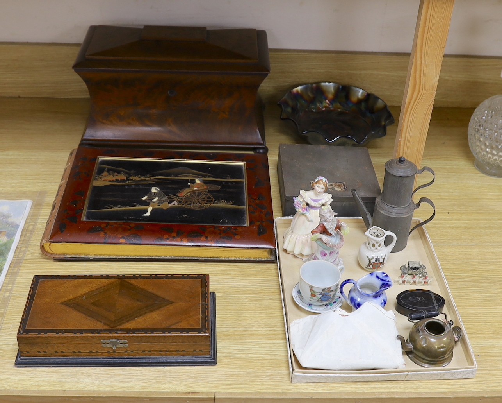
Based on the photo, the length of the inlaid wooden box near (118, 321) is estimated at 0.29 meters.
From the image, the width of the pewter coffee pot is estimated at 0.14 meters.
The span of the cardboard tray from edge to edge is 0.28 meters.
In the real world, the longest dimension of the iridescent carnival glass bowl near (335, 113) is about 0.23 meters.
